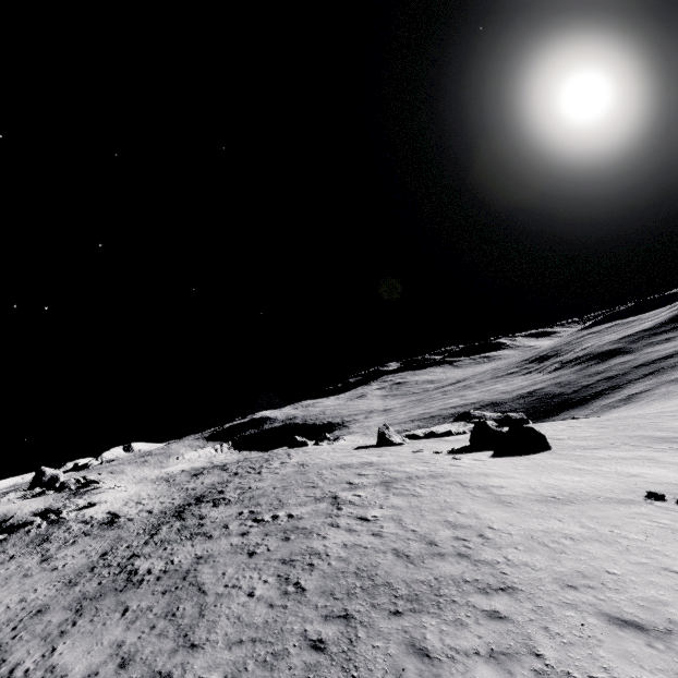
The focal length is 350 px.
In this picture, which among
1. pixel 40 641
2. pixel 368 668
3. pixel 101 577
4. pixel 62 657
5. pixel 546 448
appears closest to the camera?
pixel 368 668

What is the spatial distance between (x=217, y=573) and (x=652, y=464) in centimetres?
2433

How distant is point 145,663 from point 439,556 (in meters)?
8.56

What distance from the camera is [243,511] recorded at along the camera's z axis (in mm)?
21688

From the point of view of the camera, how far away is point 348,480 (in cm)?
2287

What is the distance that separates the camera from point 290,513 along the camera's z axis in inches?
732

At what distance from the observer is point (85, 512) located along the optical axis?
35314mm

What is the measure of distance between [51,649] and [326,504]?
11.5 meters

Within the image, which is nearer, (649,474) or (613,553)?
(613,553)

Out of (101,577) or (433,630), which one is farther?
(101,577)

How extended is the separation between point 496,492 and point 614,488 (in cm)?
514

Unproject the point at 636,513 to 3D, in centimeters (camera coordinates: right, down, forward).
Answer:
(1042, 624, 1218)

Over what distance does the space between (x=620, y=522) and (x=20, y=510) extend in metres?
51.2

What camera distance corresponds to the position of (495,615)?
25.3 feet

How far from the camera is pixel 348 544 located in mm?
13125

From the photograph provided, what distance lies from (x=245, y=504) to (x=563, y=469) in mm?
20111

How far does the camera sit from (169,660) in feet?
29.2

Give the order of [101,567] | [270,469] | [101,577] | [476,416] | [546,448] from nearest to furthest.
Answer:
[101,577] < [101,567] < [546,448] < [270,469] < [476,416]

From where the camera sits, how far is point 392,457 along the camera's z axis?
29.2 m

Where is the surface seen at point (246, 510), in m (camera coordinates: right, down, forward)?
(-5.78, 10.92, 21.72)

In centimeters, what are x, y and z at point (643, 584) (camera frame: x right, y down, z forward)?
(694, 567, 790)

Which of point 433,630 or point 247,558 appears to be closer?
point 433,630

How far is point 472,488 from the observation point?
16.9 m
